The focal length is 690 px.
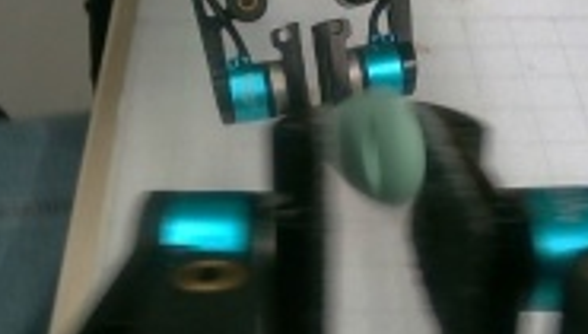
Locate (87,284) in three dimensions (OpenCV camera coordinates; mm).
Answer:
(-81, 46, 274)

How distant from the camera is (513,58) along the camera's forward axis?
0.34 meters

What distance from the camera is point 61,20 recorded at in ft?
4.03

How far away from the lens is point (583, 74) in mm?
333

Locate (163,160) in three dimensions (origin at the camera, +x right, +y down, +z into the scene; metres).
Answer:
(-0.057, -0.003, 0.306)

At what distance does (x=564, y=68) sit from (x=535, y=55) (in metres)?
0.01

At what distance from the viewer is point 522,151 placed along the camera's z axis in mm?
308

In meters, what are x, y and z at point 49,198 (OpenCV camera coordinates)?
(-0.128, 0.016, 0.365)

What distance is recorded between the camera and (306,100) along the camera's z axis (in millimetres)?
175

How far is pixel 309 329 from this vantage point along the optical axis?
8.0 cm

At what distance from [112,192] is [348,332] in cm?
11.6

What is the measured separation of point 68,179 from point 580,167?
0.26 metres

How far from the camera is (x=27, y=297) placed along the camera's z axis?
0.36 metres

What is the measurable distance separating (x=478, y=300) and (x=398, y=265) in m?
0.20

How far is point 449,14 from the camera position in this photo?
0.36 metres

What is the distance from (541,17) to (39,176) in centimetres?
27.8

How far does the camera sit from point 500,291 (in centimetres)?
7.8

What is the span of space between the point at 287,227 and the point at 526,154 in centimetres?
25.0
